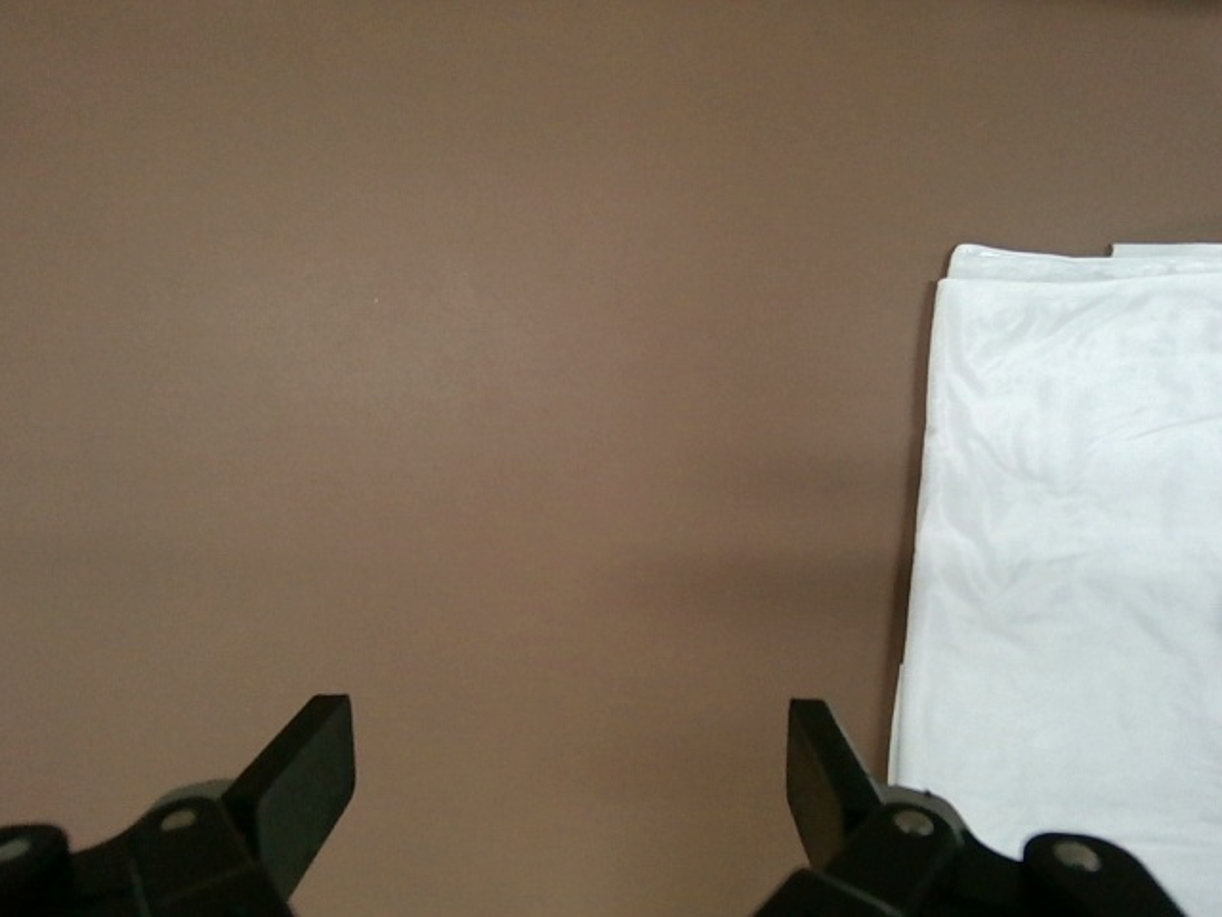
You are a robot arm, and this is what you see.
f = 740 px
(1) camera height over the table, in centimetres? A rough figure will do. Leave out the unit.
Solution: 59
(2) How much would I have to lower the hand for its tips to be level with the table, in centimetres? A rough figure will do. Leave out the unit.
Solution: 43
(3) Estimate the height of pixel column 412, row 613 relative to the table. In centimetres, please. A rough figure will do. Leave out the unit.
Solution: 0
